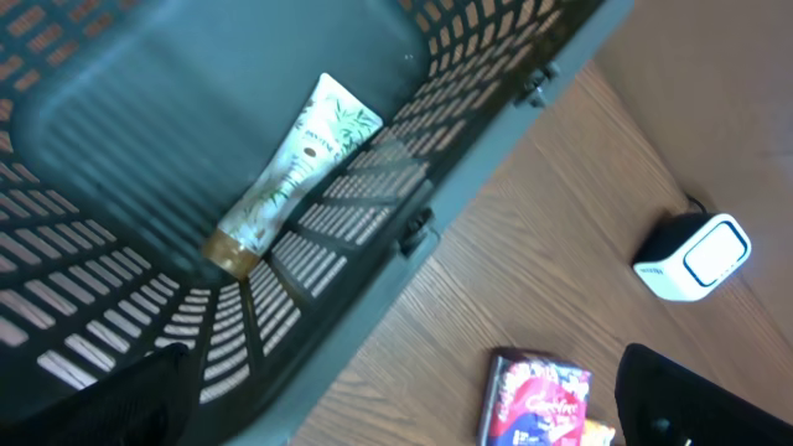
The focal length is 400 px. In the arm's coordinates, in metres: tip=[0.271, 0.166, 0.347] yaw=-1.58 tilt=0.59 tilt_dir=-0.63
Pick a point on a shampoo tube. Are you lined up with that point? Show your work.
Shampoo tube: at (337, 123)
Spot straight below the gripper: (307, 287)
Error right in the picture ≈ 0.052 m
Error up in the picture ≈ 0.135 m
Picture right, in the arm's axes = (cos(yaw), sin(yaw)) = (cos(-1.58), sin(-1.58)) = (-0.009, -1.000)
Picture up, in the arm's axes = (-sin(yaw), cos(yaw)) = (1.000, -0.009)
Move = error right × picture right + error up × picture up = 0.052 × (-0.009, -1.000) + 0.135 × (1.000, -0.009) = (0.135, -0.053) m
New position = tip + move = (0.271, 0.166) + (0.135, -0.053) = (0.406, 0.113) m
Length of the move = √(0.135² + (-0.053)²) = 0.145 m
Lined up (within 0.02 m)? 0.145 ≥ 0.02, so no
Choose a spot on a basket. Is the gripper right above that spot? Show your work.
Basket: at (150, 110)
Spot straight below the gripper: (307, 287)
Error right in the picture ≈ -0.115 m
Error up in the picture ≈ 0.140 m
Picture right, in the arm's axes = (cos(yaw), sin(yaw)) = (cos(-1.58), sin(-1.58)) = (-0.009, -1.000)
Picture up, in the arm's axes = (-sin(yaw), cos(yaw)) = (1.000, -0.009)
Move = error right × picture right + error up × picture up = -0.115 × (-0.009, -1.000) + 0.140 × (1.000, -0.009) = (0.141, 0.114) m
New position = tip + move = (0.271, 0.166) + (0.141, 0.114) = (0.412, 0.280) m
Length of the move = √(0.141² + 0.114²) = 0.181 m
Lined up (within 0.02 m)? 0.181 ≥ 0.02, so no
